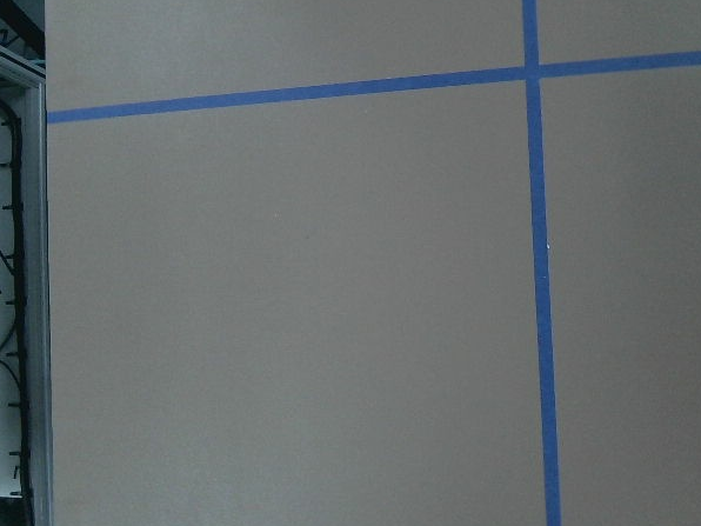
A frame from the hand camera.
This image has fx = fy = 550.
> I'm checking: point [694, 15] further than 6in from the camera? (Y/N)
Y
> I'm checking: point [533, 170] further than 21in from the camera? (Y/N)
N
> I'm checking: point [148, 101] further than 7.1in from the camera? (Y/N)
Y
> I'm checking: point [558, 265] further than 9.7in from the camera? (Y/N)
Y
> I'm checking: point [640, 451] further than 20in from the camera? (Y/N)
N
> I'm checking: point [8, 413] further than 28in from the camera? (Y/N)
Y
